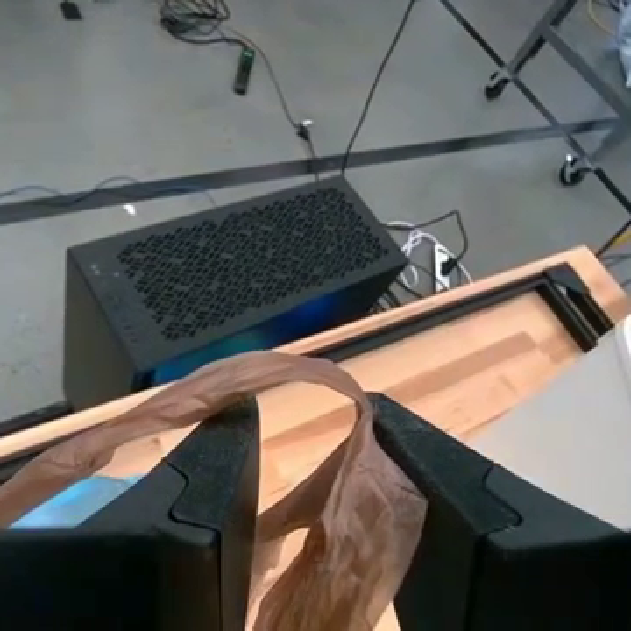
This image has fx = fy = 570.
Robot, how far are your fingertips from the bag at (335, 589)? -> 3.7 cm
